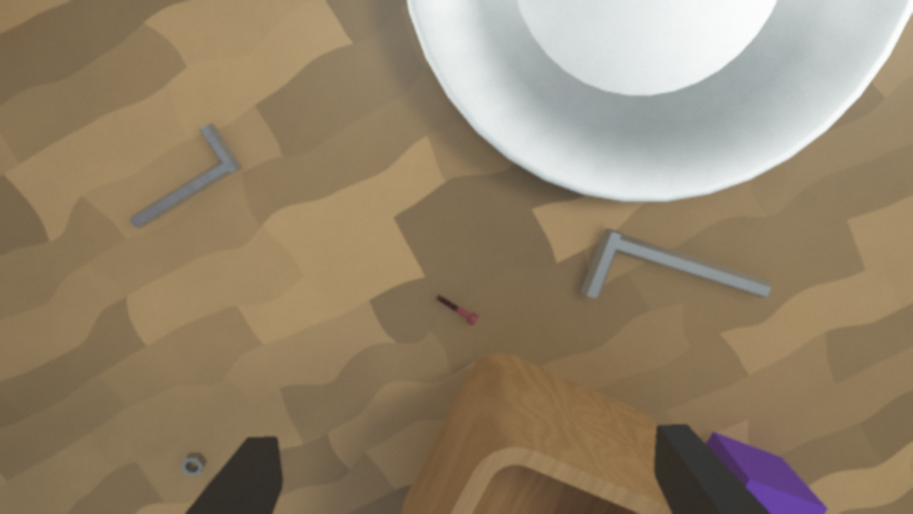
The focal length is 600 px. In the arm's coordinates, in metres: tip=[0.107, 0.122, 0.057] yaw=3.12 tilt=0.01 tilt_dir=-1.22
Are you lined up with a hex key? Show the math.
Hex key: at (665, 260)
Going straight down, the gripper lands at: (463, 279)
Error right in the picture ≈ 0.089 m
Error up in the picture ≈ 0.008 m
Picture right, in the arm's axes = (cos(yaw), sin(yaw)) = (cos(3.12), sin(3.12)) = (-1.000, 0.022)
Picture up, in the arm's axes = (-sin(yaw), cos(yaw)) = (-0.022, -1.000)
Move = error right · picture right + error up · picture up = 0.089 · (-1.000, 0.022) + 0.008 · (-0.022, -1.000) = (-0.089, -0.006) m
Goal = tip + move = (0.107, 0.122) + (-0.089, -0.006) = (0.018, 0.116) m
Length of the move = √((-0.089)² + (-0.006)²) = 0.089 m
Lined up (within 0.02 m)? 0.089 ≥ 0.02, so no
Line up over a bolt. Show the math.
Bolt: at (458, 310)
Going straight down, the gripper lands at: (463, 279)
Error right in the picture ≈ -0.003 m
Error up in the picture ≈ -0.014 m
Picture right, in the arm's axes = (cos(yaw), sin(yaw)) = (cos(3.12), sin(3.12)) = (-1.000, 0.022)
Picture up, in the arm's axes = (-sin(yaw), cos(yaw)) = (-0.022, -1.000)
Move = error right · picture right + error up · picture up = -0.003 · (-1.000, 0.022) + (-0.014) · (-0.022, -1.000) = (0.003, 0.014) m
Goal = tip + move = (0.107, 0.122) + (0.003, 0.014) = (0.110, 0.136) m
Length of the move = √(0.003² + 0.014²) = 0.014 m
Lined up to begin with (within 0.02 m)? 0.014 < 0.02, so yes
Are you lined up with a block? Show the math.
Block: at (766, 477)
Going straight down, the gripper lands at: (463, 279)
Error right in the picture ≈ 0.131 m
Error up in the picture ≈ -0.086 m
Picture right, in the arm's axes = (cos(yaw), sin(yaw)) = (cos(3.12), sin(3.12)) = (-1.000, 0.022)
Picture up, in the arm's axes = (-sin(yaw), cos(yaw)) = (-0.022, -1.000)
Move = error right · picture right + error up · picture up = 0.131 · (-1.000, 0.022) + (-0.086) · (-0.022, -1.000) = (-0.129, 0.089) m
Goal = tip + move = (0.107, 0.122) + (-0.129, 0.089) = (-0.022, 0.211) m
Length of the move = √((-0.129)² + 0.089²) = 0.157 m
Lined up (within 0.02 m)? 0.157 ≥ 0.02, so no
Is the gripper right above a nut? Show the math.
Nut: at (193, 469)
Going straight down, the gripper lands at: (463, 279)
Error right in the picture ≈ -0.136 m
Error up in the picture ≈ -0.093 m
Picture right, in the arm's axes = (cos(yaw), sin(yaw)) = (cos(3.12), sin(3.12)) = (-1.000, 0.022)
Picture up, in the arm's axes = (-sin(yaw), cos(yaw)) = (-0.022, -1.000)
Move = error right · picture right + error up · picture up = -0.136 · (-1.000, 0.022) + (-0.093) · (-0.022, -1.000) = (0.138, 0.090) m
Goal = tip + move = (0.107, 0.122) + (0.138, 0.090) = (0.245, 0.212) m
Length of the move = √(0.138² + 0.090²) = 0.165 m
Lined up (within 0.02 m)? 0.165 ≥ 0.02, so no
